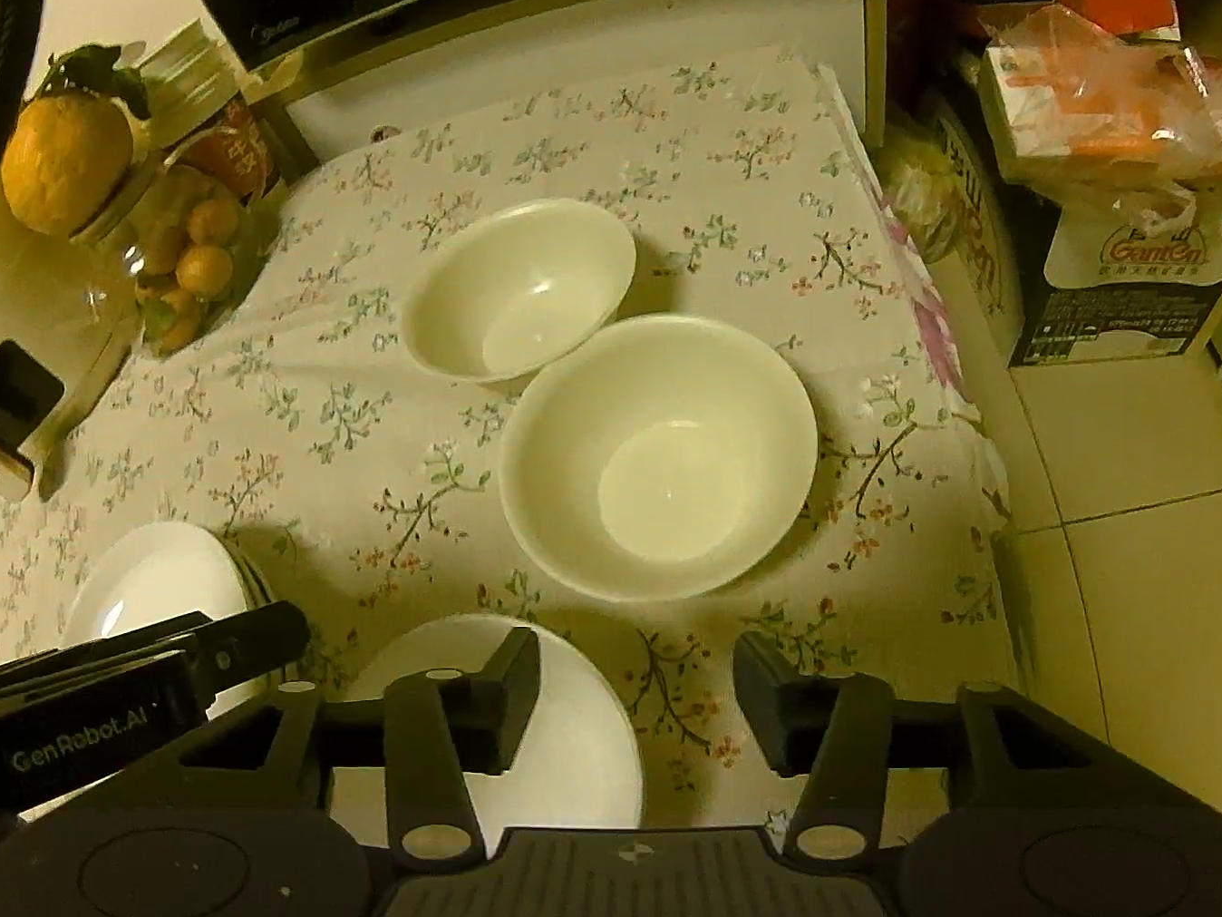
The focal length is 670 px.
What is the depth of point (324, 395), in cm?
33.2
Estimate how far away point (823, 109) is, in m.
0.355
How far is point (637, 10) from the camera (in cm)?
38.9
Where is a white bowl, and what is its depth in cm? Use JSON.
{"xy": [661, 452], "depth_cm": 27.6}
